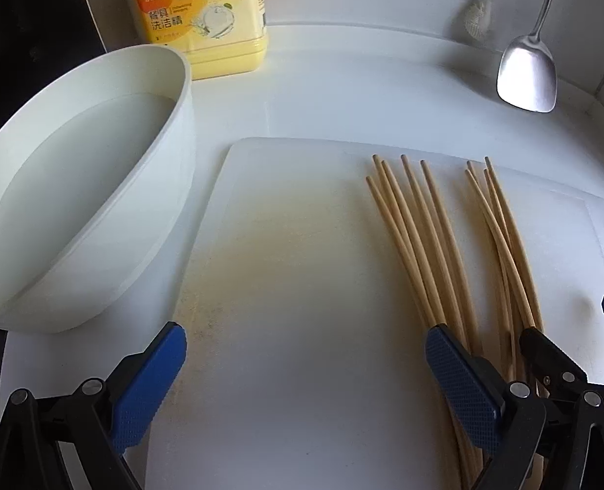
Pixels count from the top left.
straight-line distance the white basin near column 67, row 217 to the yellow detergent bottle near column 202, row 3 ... 23.9 cm
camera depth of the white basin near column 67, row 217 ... 18.6 cm
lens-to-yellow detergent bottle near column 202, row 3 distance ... 21.5 cm
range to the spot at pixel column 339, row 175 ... 20.6 cm
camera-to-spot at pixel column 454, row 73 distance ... 31.1 cm
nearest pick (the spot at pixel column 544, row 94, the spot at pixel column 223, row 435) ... The spot at pixel column 223, row 435
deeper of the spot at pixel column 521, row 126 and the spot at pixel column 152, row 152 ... The spot at pixel column 521, row 126
